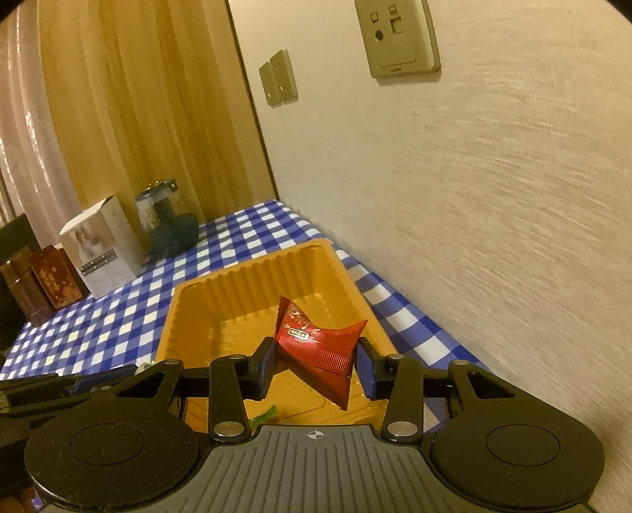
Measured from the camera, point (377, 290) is 14.6 inches away.
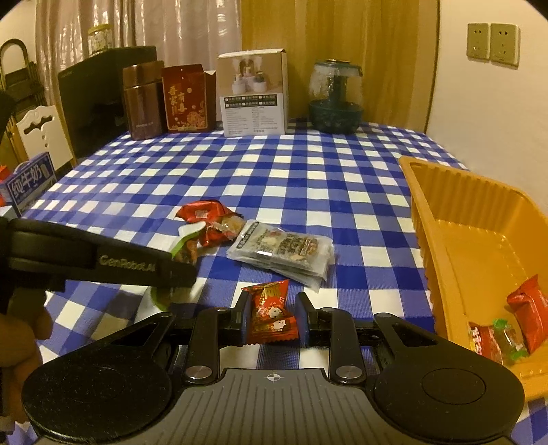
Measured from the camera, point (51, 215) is 11.8 inches away.
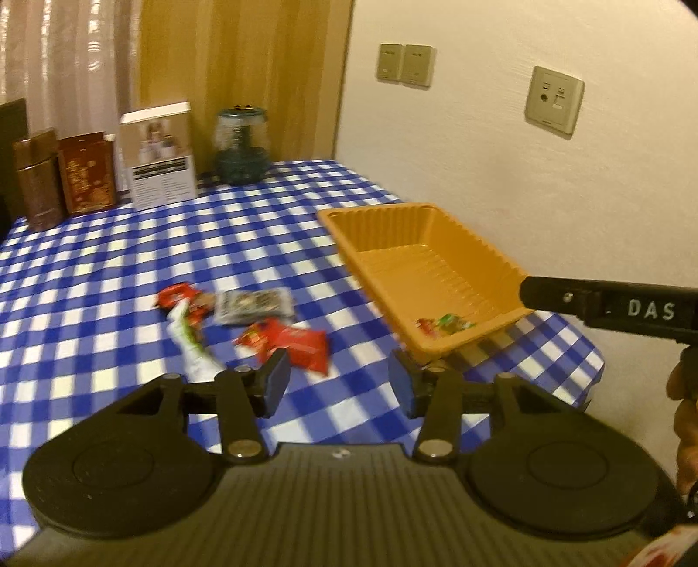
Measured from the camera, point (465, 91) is 18.4 inches away.
